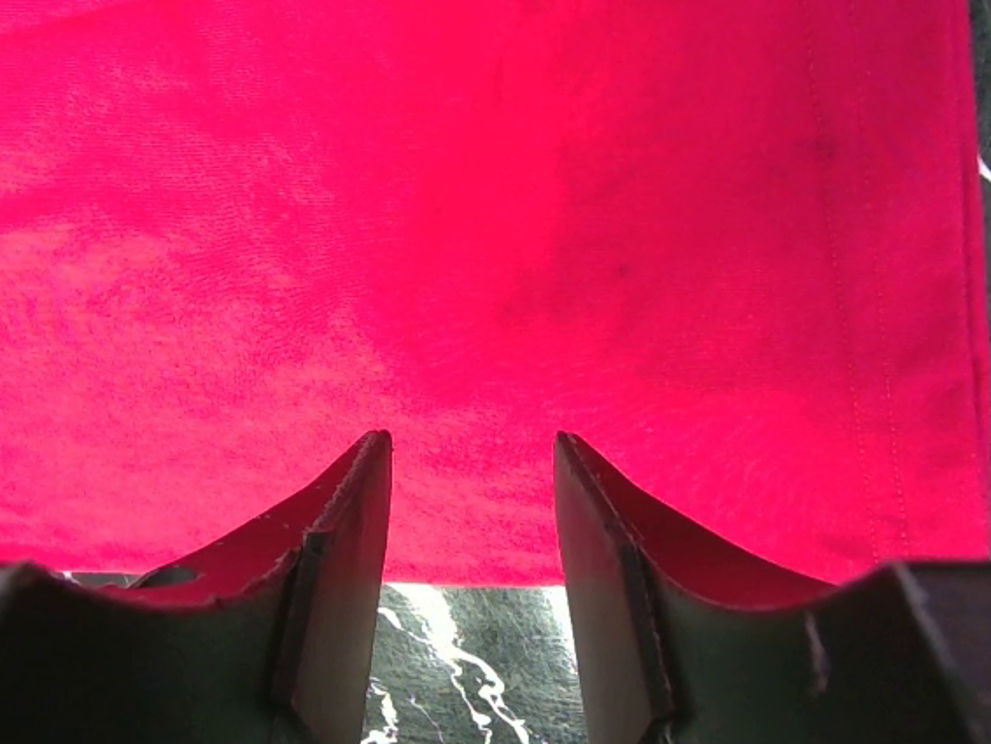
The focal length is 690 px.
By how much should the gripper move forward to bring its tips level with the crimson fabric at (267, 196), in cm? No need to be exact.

That'd be 5 cm.

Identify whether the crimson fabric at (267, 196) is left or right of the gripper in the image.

Left, no doubt.

